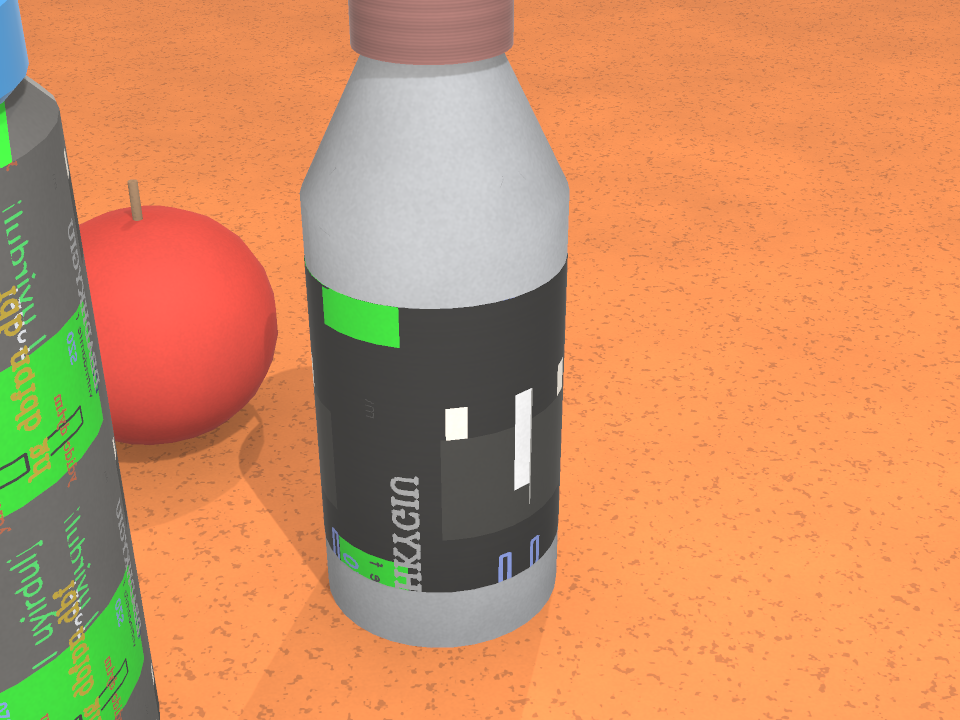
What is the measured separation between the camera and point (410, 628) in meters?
0.267

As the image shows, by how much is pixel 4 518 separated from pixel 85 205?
0.330 meters

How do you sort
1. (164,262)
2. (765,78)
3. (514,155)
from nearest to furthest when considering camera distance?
(514,155) → (164,262) → (765,78)

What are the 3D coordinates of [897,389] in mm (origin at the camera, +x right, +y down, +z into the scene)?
(120, 9, 363)

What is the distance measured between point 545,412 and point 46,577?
10.3cm

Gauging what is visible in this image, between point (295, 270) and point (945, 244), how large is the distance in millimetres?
232

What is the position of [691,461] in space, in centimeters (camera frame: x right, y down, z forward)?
(5.5, 2.7, 33.1)

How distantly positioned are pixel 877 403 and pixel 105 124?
376 millimetres

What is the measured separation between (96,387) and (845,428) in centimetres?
21.7

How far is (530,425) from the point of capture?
0.822 ft

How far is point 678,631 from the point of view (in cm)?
27.3

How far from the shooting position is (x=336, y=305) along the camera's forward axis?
9.34 inches

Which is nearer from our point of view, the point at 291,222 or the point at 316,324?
the point at 316,324

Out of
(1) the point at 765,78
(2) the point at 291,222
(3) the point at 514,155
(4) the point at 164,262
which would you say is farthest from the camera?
(1) the point at 765,78

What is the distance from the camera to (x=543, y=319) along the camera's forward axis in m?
0.242

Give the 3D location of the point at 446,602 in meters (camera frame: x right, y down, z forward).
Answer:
(-0.007, 0.050, 0.263)

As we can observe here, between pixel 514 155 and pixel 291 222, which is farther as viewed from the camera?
pixel 291 222

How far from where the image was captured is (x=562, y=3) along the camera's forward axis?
2.544 feet

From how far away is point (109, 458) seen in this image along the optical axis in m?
0.206

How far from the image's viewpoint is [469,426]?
0.242 meters

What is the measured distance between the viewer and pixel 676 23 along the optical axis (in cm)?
73.2

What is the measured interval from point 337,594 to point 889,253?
0.260 metres

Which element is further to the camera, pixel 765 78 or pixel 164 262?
pixel 765 78
